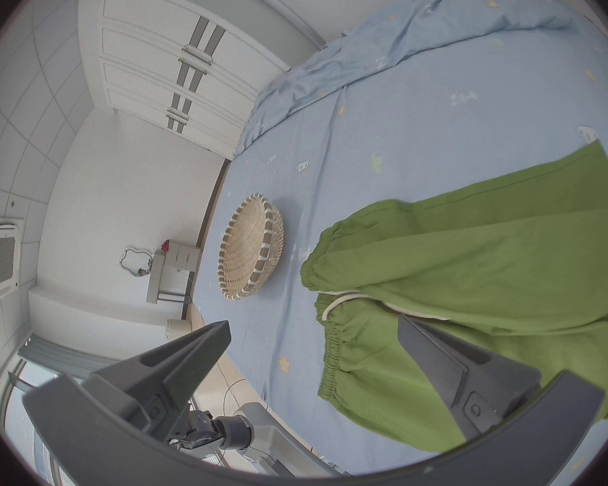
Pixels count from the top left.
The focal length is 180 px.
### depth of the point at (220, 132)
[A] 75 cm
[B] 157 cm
[B]

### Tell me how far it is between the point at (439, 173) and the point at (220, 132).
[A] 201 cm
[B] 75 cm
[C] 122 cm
[A]

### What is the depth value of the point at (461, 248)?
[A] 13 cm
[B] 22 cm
[A]

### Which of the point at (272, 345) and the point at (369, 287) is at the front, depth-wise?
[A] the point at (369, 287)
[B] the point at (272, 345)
[A]

